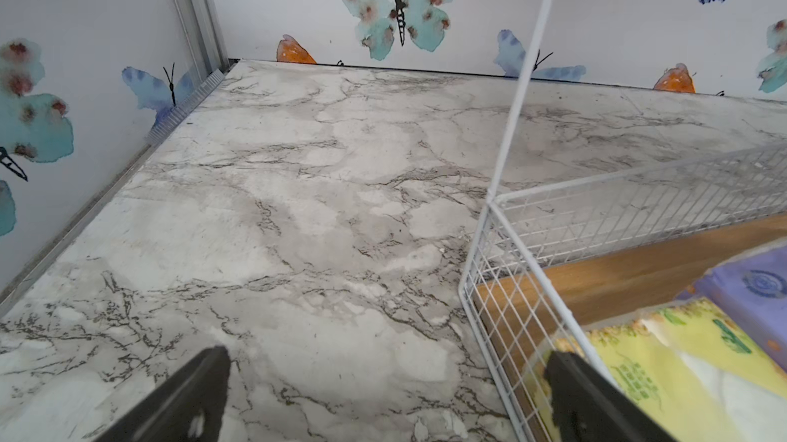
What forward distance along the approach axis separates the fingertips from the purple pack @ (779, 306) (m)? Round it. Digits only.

0.04

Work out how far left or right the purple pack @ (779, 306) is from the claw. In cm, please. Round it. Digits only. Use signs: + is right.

16

